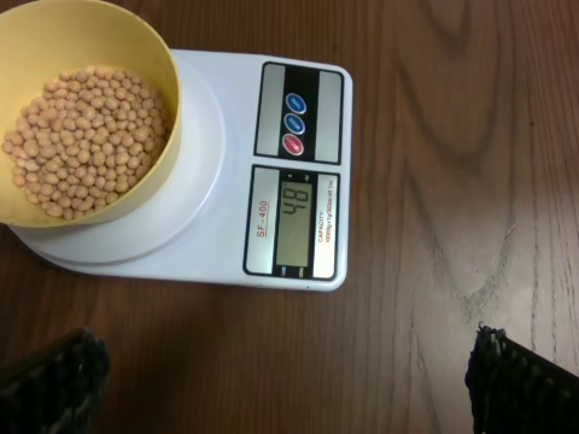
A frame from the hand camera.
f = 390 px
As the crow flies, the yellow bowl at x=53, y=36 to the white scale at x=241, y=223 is 145 millimeters.
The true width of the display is 19 millimeters.
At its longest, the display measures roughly 52 millimeters.
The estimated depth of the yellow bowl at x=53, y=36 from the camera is 211 millimeters.
